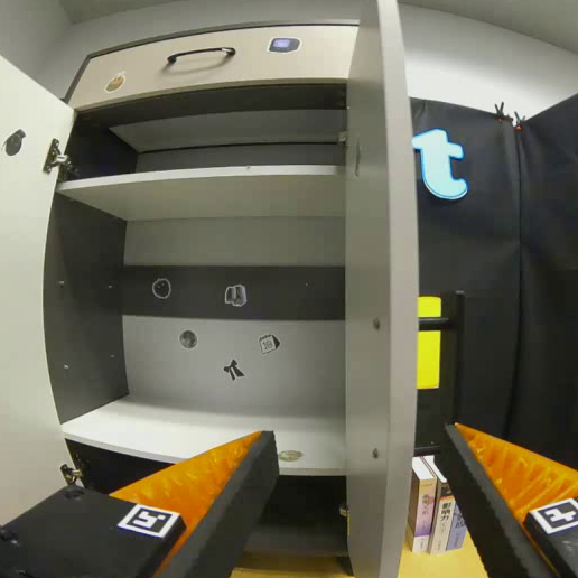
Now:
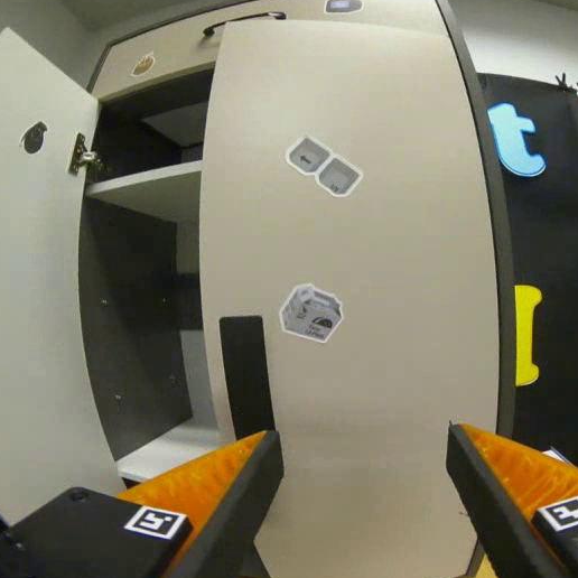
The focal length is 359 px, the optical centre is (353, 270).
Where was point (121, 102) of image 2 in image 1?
[93, 113]
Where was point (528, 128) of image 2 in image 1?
[456, 153]
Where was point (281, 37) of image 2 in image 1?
[231, 71]
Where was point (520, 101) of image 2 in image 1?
[453, 127]
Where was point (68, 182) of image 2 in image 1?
[42, 180]
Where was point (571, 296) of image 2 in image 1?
[483, 309]
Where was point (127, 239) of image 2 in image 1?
[81, 229]
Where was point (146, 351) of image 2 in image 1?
[92, 331]
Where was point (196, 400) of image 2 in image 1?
[133, 377]
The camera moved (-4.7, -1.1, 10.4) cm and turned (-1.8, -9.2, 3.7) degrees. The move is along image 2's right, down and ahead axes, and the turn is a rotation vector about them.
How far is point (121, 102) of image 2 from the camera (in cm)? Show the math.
Match in image 1: (93, 113)
Lens distortion: too large to triangulate
Estimated depth ≈ 39.1 cm
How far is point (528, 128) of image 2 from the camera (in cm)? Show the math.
Match in image 1: (456, 153)
Lens distortion: too large to triangulate
Estimated depth ≈ 95.1 cm
